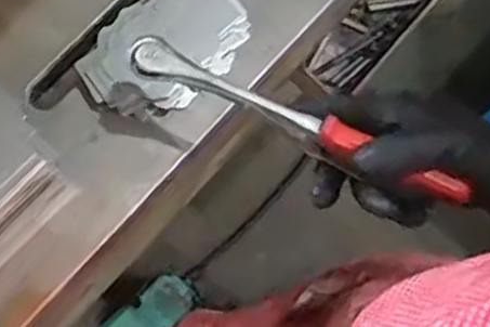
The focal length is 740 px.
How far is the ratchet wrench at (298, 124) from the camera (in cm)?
45.3
